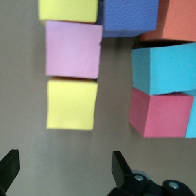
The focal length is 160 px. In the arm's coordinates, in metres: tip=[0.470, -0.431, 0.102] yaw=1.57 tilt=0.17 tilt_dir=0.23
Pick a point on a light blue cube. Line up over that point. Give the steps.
Light blue cube: pixel (164, 67)
Going straight down, the gripper lands at: (67, 120)
Offset right in the image: about 0.124 m
Offset up in the image: about 0.087 m
Image right, in the arm's axes = (cos(yaw), sin(yaw)) = (cos(1.57), sin(1.57)) = (0.001, 1.000)
Image up, in the arm's axes = (-sin(yaw), cos(yaw)) = (-1.000, 0.001)
Move = offset right * image right + offset up * image up = 0.124 * (0.001, 1.000) + 0.087 * (-1.000, 0.001) = (-0.087, 0.124) m
Goal = tip + move = (0.470, -0.431) + (-0.087, 0.124) = (0.383, -0.307) m
Distance to move = sqrt((-0.087)^2 + 0.124^2) = 0.151 m
Lined up before moving (within 0.02 m)? 0.151 >= 0.02, so no
